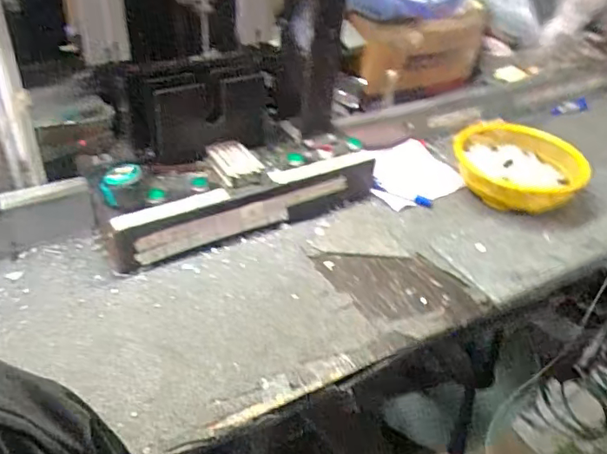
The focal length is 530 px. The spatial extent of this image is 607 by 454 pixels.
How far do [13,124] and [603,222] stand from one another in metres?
1.019

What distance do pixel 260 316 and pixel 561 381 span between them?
1.534m

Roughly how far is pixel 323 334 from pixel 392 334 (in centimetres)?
9.6

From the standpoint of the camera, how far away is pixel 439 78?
4.103 ft

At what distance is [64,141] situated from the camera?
901mm

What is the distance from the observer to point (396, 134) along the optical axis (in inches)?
45.49

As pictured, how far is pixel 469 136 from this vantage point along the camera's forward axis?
3.640ft

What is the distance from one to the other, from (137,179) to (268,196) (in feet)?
0.684

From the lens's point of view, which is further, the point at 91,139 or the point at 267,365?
the point at 91,139

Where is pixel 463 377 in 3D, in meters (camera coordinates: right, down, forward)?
(0.343, 0.322, 1.142)

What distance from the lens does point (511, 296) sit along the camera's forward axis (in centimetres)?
82.2

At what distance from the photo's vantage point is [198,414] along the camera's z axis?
614mm

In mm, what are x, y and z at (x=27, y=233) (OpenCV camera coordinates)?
(-417, 9, 806)

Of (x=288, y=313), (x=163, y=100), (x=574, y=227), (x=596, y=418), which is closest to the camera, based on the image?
(x=288, y=313)

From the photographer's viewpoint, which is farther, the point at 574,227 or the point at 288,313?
the point at 574,227

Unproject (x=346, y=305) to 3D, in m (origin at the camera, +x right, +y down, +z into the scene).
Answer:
(0.064, 0.116, 0.779)

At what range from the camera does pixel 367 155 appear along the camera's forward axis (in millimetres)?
972

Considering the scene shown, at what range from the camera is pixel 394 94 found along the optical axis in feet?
3.956

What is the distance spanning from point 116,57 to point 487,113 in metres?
0.849

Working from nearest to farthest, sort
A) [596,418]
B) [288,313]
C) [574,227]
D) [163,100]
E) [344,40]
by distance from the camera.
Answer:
[288,313] → [163,100] → [574,227] → [344,40] → [596,418]

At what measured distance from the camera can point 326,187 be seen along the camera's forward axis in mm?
921

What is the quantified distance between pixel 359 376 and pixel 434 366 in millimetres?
501

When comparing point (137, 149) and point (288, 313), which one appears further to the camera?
point (137, 149)
